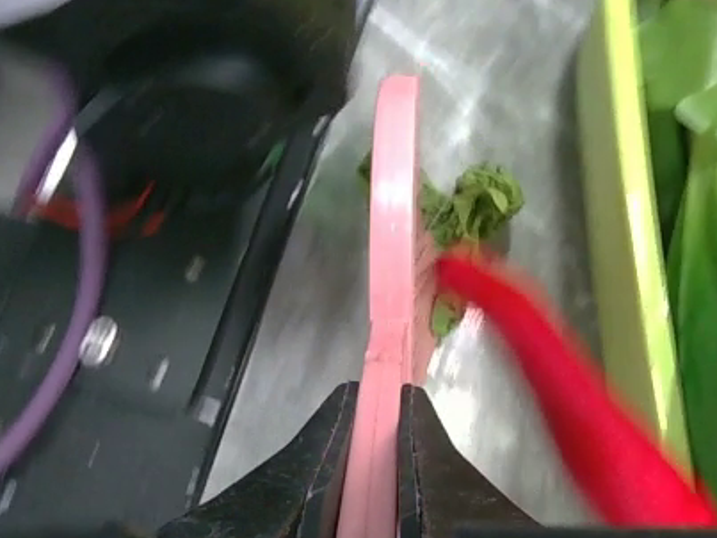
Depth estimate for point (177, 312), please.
Roughly 25.5cm

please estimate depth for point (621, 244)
Roughly 21.1cm

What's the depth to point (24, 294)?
Roughly 25.1cm

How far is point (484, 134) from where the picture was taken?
Roughly 28.9cm

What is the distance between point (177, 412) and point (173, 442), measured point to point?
Roughly 1.1cm

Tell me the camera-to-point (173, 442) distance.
Roughly 25.0cm

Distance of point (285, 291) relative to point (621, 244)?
Roughly 12.3cm

